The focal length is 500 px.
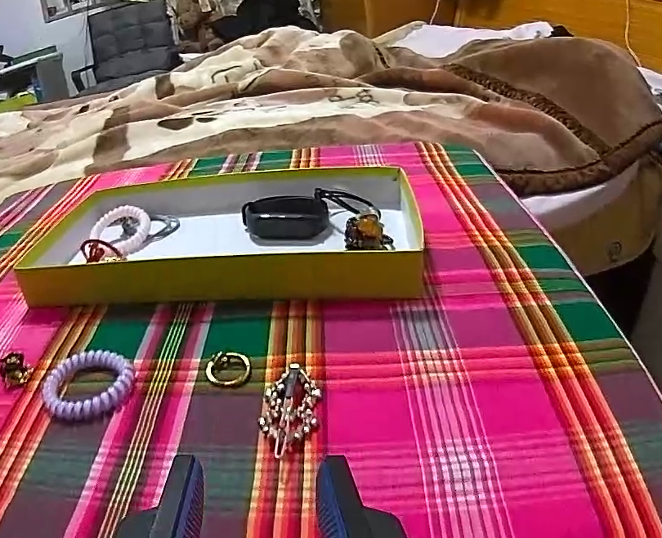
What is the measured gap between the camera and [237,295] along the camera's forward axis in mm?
312

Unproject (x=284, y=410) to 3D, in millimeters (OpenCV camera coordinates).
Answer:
(-21, 64, 223)

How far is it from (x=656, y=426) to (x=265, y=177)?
0.350 metres

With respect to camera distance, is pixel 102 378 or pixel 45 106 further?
pixel 45 106

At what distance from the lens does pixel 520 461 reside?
7.77 inches

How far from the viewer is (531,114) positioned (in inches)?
33.26

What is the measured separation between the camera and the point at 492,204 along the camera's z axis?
429 millimetres

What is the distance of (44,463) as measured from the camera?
0.199 metres

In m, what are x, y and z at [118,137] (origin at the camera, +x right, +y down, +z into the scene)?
(-0.425, -0.283, 0.948)

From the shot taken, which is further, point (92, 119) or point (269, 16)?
point (269, 16)

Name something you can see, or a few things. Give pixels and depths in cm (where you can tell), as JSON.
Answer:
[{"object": "plaid cloth", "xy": [464, 451], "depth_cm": 20.5}, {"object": "beaded silver clip", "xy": [292, 410], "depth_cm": 22.8}, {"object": "yellow-green tray", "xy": [227, 284], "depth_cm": 30.7}, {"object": "gold ring", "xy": [229, 369]}, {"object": "brown blanket", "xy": [342, 83], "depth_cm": 123.4}, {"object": "purple coil hair tie", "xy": [90, 387]}]

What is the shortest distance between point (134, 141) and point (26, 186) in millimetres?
237

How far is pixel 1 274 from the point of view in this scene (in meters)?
0.380

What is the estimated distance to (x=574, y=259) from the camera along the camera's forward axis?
0.814m

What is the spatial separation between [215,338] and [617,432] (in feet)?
0.736

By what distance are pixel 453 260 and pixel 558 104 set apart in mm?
703

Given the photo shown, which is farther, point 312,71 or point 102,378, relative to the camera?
point 312,71

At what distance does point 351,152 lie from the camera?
1.870 ft
